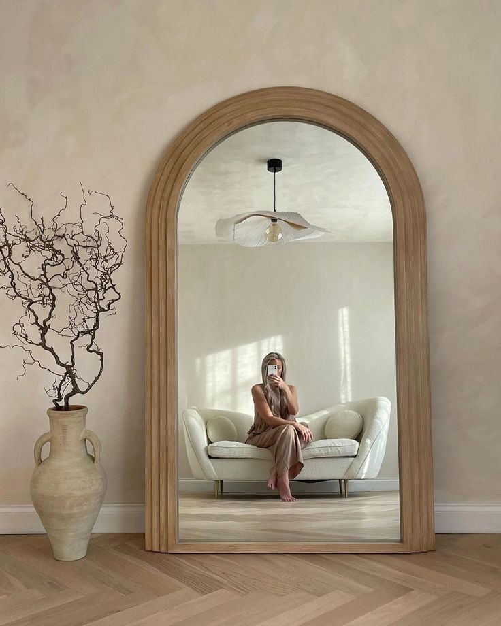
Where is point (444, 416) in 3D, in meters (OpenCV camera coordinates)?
(0.91, 0.49, 2.71)

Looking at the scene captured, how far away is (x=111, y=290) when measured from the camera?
2.79 m

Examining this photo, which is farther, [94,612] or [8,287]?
[8,287]

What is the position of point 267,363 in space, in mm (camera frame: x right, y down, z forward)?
(75, 226, 2617)

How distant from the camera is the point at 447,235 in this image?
271cm

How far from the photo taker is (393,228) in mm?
2646

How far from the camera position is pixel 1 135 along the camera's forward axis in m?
2.82

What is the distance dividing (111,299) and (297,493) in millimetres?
1253

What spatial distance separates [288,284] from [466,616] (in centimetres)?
145

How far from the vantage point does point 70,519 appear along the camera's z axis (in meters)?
2.36

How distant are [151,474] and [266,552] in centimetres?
60

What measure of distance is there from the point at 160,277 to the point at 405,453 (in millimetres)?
1346

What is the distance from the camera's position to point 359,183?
2.67 meters

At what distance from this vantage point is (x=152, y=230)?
2.67 metres

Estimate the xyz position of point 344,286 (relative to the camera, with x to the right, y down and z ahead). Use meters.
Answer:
(0.42, -0.12, 2.62)

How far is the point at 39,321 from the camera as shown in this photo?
2.77 m

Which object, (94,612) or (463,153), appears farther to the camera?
(463,153)

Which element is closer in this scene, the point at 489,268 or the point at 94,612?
the point at 94,612

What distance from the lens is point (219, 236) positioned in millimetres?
2658

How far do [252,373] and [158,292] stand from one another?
565 millimetres

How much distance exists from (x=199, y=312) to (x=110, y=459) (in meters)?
0.84
